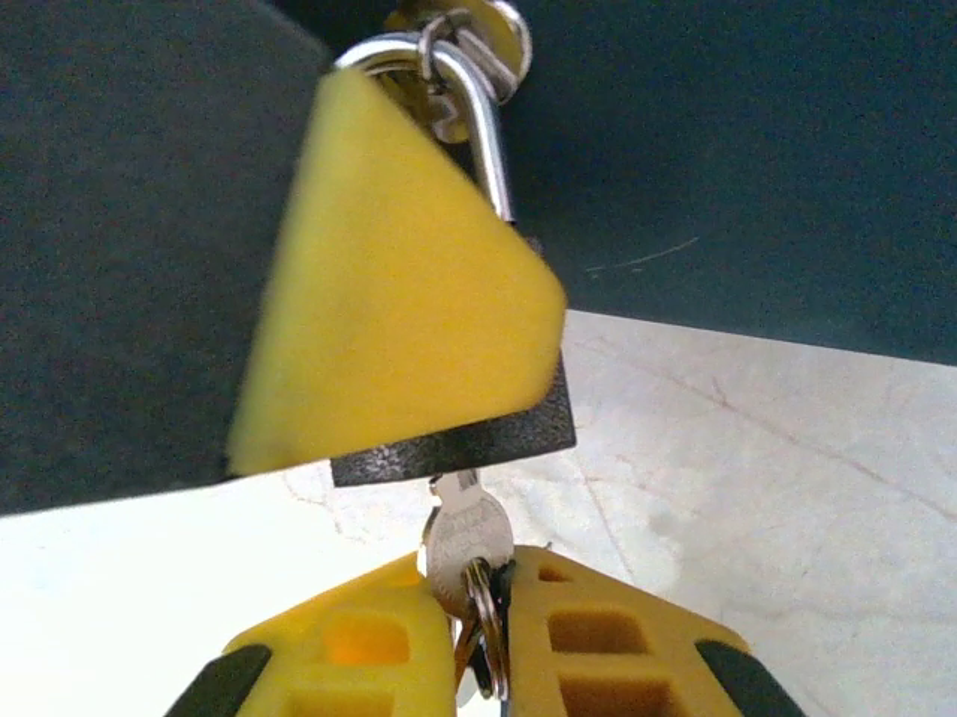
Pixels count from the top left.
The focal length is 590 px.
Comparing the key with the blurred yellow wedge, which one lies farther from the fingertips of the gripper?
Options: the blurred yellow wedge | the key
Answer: the blurred yellow wedge
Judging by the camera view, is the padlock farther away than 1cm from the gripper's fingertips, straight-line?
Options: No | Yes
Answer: Yes
